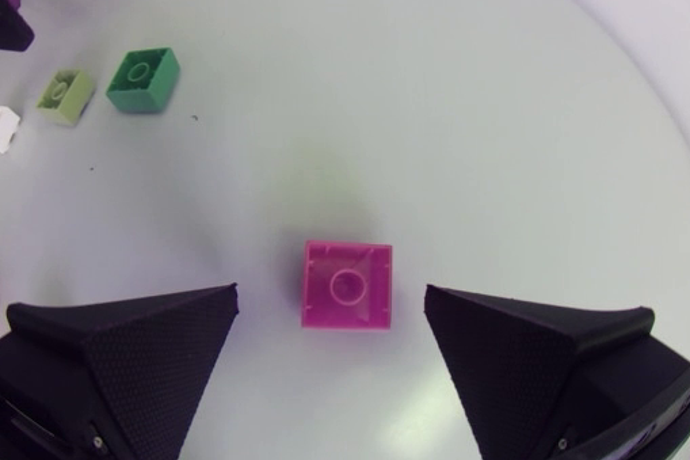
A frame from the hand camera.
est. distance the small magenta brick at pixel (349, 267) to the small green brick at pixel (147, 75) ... 5.5in
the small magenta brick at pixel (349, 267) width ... 1.2in
